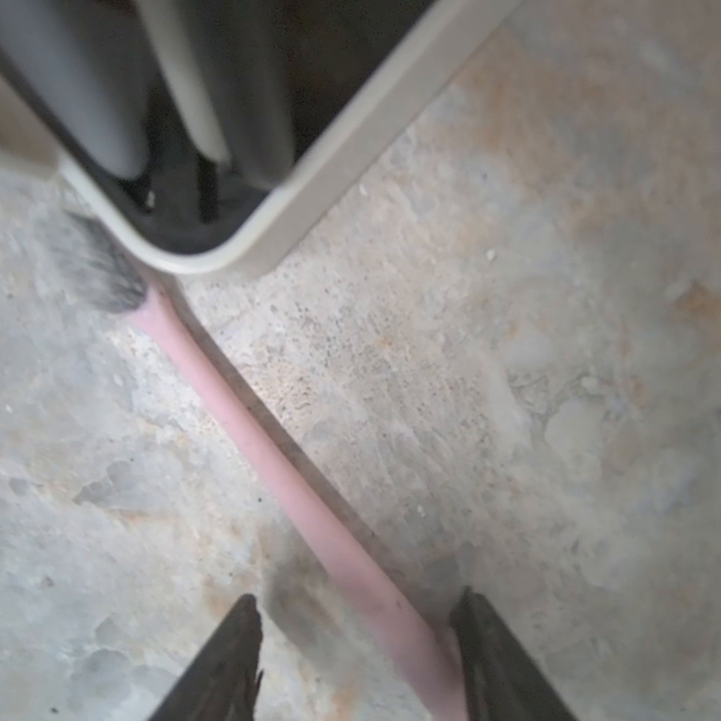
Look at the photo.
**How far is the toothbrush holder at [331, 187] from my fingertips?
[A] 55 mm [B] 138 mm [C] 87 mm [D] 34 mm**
[C]

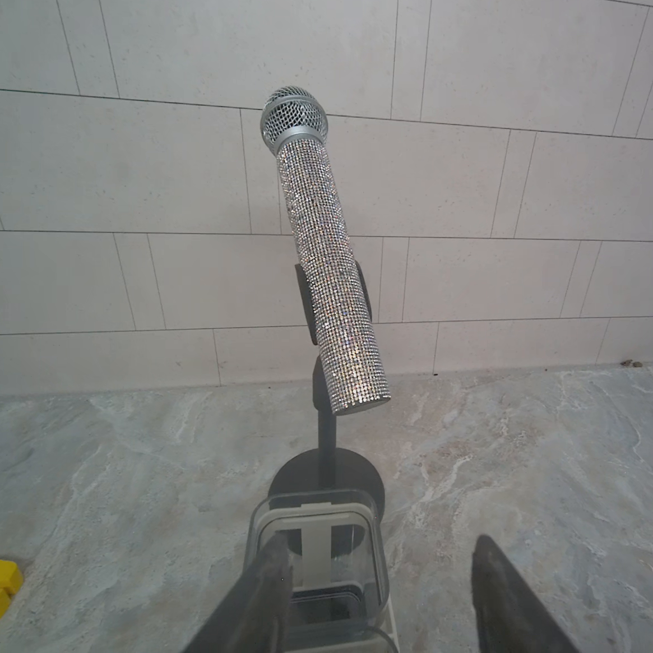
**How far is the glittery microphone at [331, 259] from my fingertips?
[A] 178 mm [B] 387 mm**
[A]

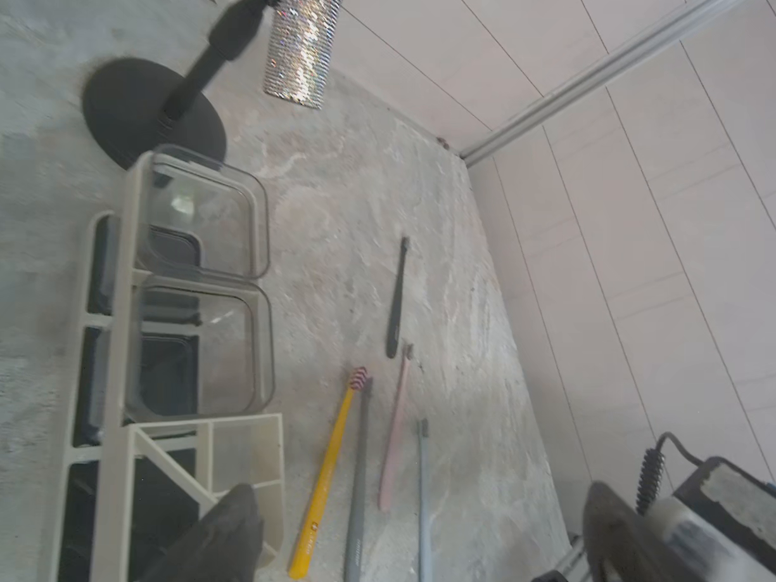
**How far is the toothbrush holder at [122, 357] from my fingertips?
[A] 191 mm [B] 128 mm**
[A]

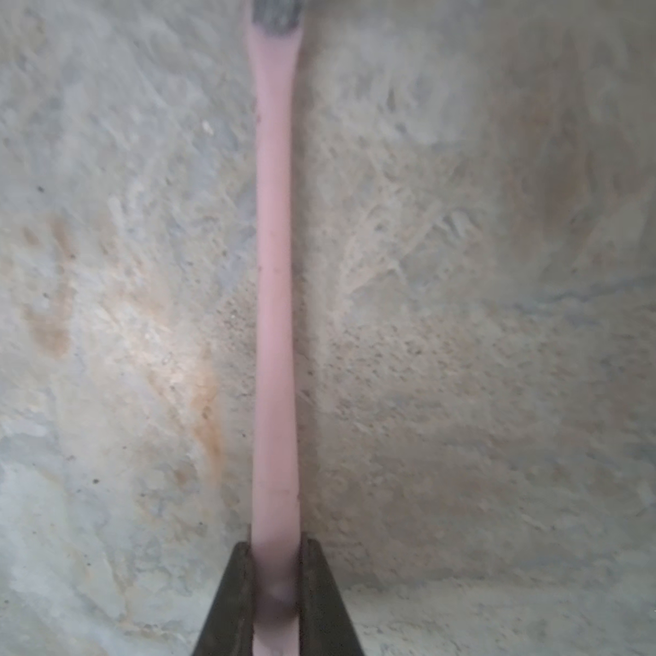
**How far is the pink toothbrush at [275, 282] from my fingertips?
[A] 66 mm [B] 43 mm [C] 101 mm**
[A]

